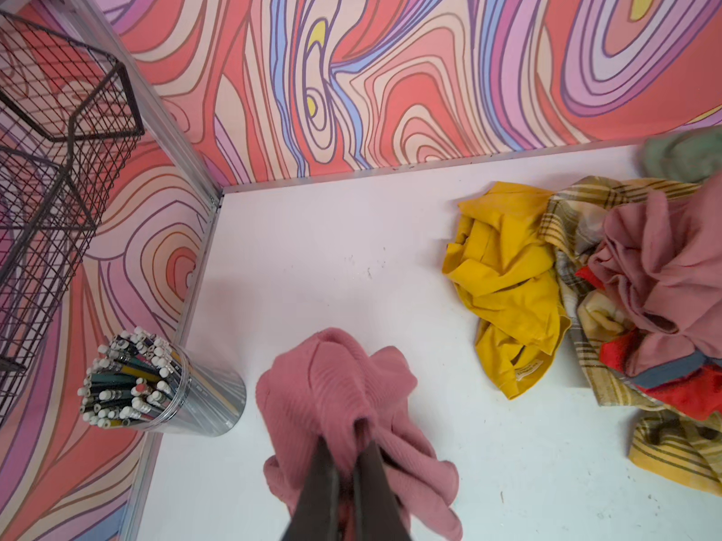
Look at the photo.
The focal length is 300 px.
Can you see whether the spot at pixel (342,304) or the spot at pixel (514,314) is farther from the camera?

The spot at pixel (342,304) is deeper.

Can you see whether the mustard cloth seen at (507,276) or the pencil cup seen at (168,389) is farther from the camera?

The mustard cloth is deeper.

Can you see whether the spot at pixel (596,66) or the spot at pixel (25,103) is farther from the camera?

The spot at pixel (596,66) is deeper.

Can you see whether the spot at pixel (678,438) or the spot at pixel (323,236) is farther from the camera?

The spot at pixel (323,236) is deeper.

